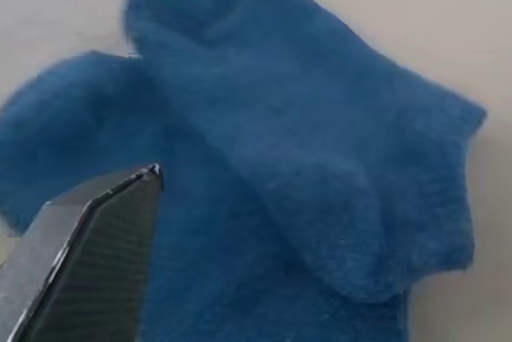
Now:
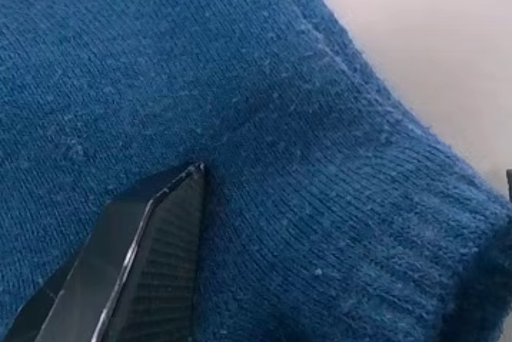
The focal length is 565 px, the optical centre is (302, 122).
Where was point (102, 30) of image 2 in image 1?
hidden
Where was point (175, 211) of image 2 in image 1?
on the gripper
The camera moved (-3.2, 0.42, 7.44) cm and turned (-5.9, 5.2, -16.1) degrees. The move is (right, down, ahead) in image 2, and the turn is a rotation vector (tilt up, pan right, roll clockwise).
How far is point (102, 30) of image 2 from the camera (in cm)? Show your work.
Match in image 1: hidden, so can't triangulate
Depth by eye ≈ 10.8 cm
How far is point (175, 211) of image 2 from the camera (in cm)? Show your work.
Match in image 1: it moves with the camera, so can't triangulate
Depth by eye ≈ 8.3 cm
